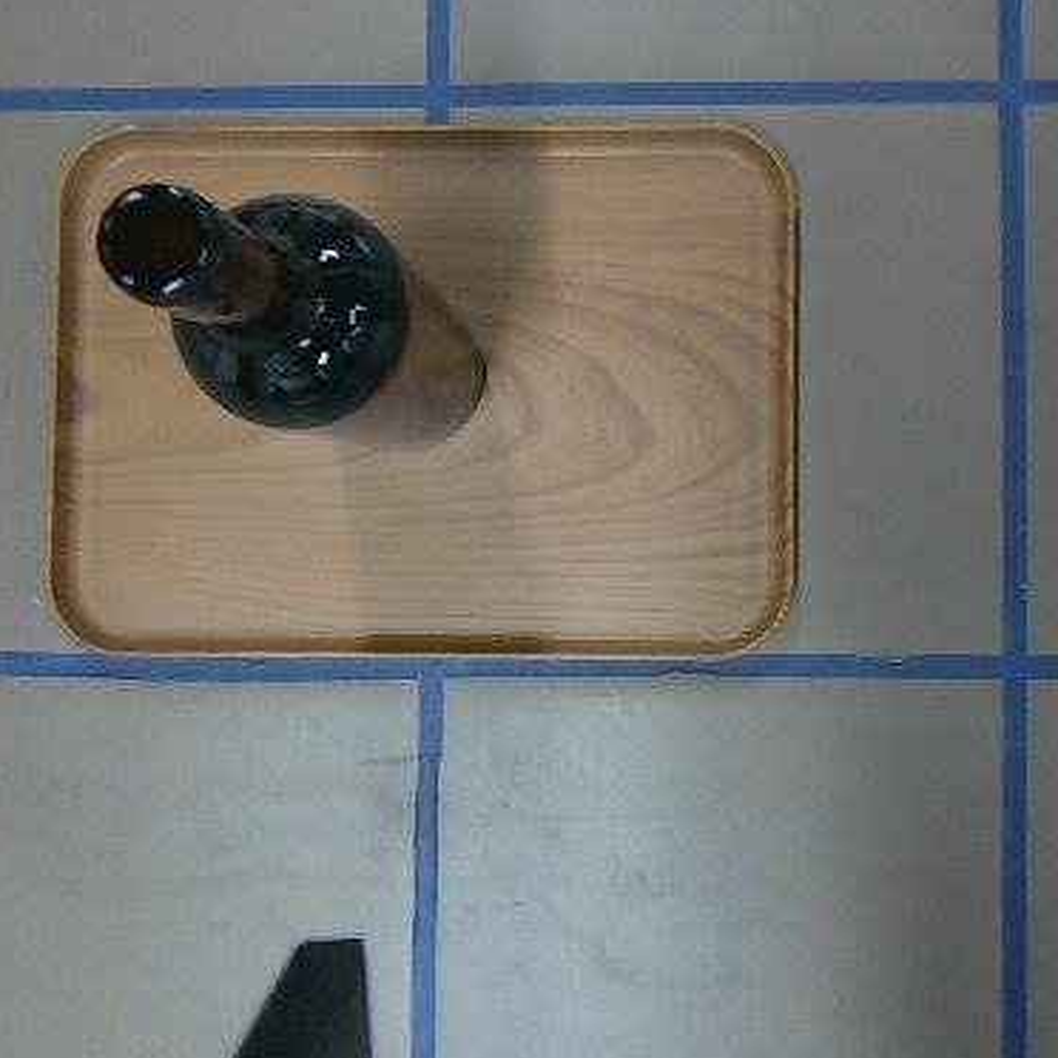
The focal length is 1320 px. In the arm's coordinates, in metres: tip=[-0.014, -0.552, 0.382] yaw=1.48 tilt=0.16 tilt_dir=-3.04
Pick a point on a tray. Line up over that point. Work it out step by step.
Tray: at (610, 504)
Going straight down, the gripper lands at: (720, 677)
Offset right in the image ≈ -0.045 m
Offset up in the image ≈ 0.072 m
Image right, in the arm's axes = (cos(yaw), sin(yaw)) = (cos(1.48), sin(1.48)) = (0.091, 0.996)
Image up, in the arm's axes = (-sin(yaw), cos(yaw)) = (-0.996, 0.091)
Move = offset right · image right + offset up · image up = -0.045 · (0.091, 0.996) + 0.072 · (-0.996, 0.091) = (-0.076, -0.038) m
Target = tip + move = (-0.014, -0.552) + (-0.076, -0.038) = (-0.090, -0.590) m
Length of the move = √((-0.076)² + (-0.038)²) = 0.085 m
Already lined up (within 0.02 m)? 0.085 ≥ 0.02, so no
